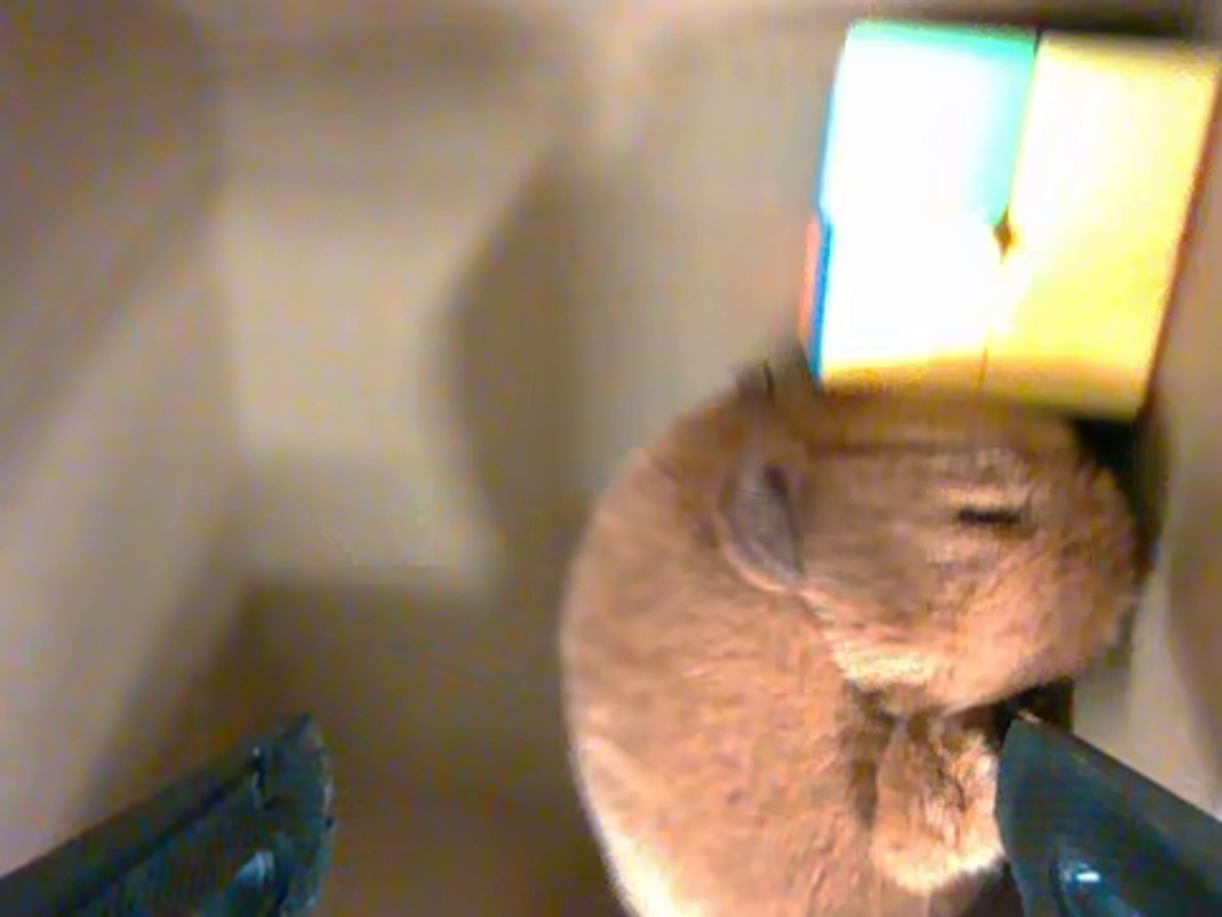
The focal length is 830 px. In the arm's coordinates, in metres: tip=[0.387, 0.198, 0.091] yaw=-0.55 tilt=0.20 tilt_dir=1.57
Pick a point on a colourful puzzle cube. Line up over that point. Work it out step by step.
Colourful puzzle cube: pixel (1014, 143)
Where the gripper would land: (695, 645)
Offset right in the image ≈ 0.043 m
Offset up in the image ≈ 0.071 m
Image right, in the arm's axes = (cos(yaw), sin(yaw)) = (cos(-0.55), sin(-0.55)) = (0.853, -0.523)
Image up, in the arm's axes = (-sin(yaw), cos(yaw)) = (0.523, 0.853)
Move = offset right × image right + offset up × image up = 0.043 × (0.853, -0.523) + 0.071 × (0.523, 0.853) = (0.074, 0.038) m
Goal = tip + move = (0.387, 0.198) + (0.074, 0.038) = (0.461, 0.236) m
Distance to move = √(0.074² + 0.038²) = 0.083 m
Lined up already (within 0.02 m)? 0.083 ≥ 0.02, so no
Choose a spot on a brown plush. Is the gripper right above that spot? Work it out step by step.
Brown plush: pixel (854, 564)
Where the gripper would land: (695, 645)
Offset right in the image ≈ 0.022 m
Offset up in the image ≈ 0.014 m
Image right, in the arm's axes = (cos(yaw), sin(yaw)) = (cos(-0.55), sin(-0.55)) = (0.853, -0.523)
Image up, in the arm's axes = (-sin(yaw), cos(yaw)) = (0.523, 0.853)
Move = offset right × image right + offset up × image up = 0.022 × (0.853, -0.523) + 0.014 × (0.523, 0.853) = (0.026, 0.000) m
Goal = tip + move = (0.387, 0.198) + (0.026, 0.000) = (0.413, 0.198) m
Distance to move = √(0.026² + 0.000²) = 0.026 m
Lined up (within 0.02 m)? 0.026 ≥ 0.02, so no
